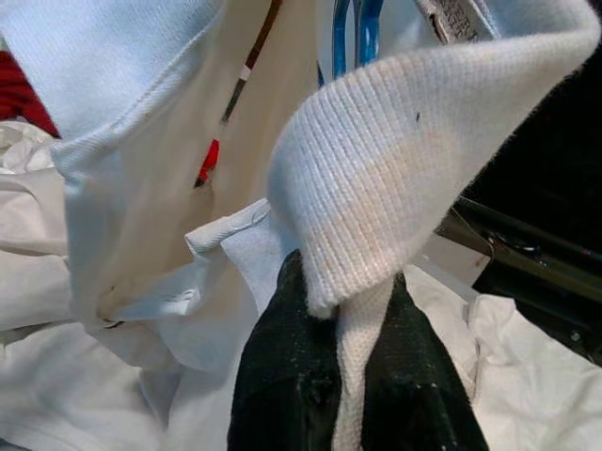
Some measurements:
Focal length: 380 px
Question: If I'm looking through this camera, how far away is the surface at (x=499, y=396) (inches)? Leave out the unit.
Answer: 15

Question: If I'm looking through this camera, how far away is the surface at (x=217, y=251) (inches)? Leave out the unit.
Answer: 5

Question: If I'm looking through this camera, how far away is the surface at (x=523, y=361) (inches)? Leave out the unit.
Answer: 22

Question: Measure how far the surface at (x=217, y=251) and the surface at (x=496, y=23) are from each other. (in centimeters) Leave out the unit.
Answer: 11

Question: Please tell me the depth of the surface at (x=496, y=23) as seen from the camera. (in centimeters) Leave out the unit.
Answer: 7

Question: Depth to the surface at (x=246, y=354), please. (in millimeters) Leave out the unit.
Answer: 64

